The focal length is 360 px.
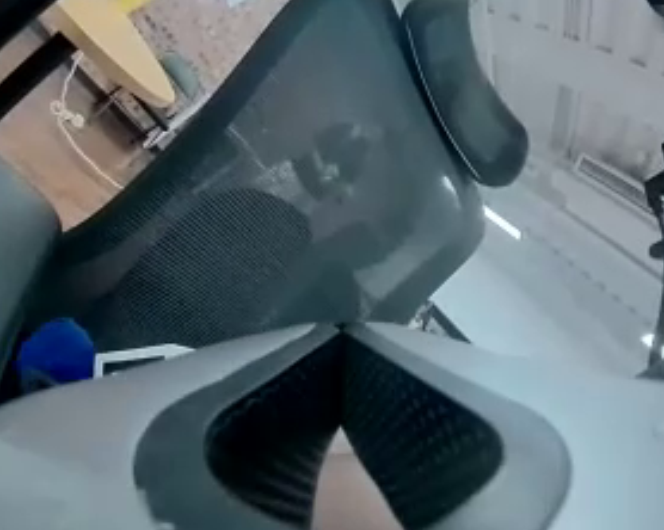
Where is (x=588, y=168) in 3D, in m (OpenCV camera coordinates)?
(1.848, -0.571, 2.218)

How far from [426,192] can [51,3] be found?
0.487 meters

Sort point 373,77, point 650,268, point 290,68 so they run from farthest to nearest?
point 650,268, point 373,77, point 290,68

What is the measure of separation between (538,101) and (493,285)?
2.097 meters

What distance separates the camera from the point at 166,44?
2.106 m

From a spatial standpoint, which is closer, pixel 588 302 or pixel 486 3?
pixel 486 3

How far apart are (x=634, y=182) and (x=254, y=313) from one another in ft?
8.954

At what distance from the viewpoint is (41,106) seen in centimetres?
138.9

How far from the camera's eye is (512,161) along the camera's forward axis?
1.681 feet

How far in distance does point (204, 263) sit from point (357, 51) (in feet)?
0.888

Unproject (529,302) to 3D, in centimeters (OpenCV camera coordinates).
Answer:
(204.5, 48.0, 368.1)

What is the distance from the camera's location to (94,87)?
1.908m

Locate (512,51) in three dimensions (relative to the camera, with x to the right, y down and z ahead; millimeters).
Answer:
(1283, -1389, 2019)

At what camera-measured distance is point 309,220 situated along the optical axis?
391 mm

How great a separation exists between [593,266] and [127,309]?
366.0 centimetres

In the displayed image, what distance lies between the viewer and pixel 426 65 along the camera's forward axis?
38.5 centimetres

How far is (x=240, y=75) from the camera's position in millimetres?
281

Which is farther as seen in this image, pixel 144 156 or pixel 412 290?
pixel 144 156

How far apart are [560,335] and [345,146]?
396.8 cm

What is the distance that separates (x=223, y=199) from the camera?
322 millimetres

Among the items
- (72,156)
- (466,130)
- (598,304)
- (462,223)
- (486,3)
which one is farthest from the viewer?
(598,304)

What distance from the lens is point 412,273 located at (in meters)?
0.521

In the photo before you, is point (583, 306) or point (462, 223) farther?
point (583, 306)
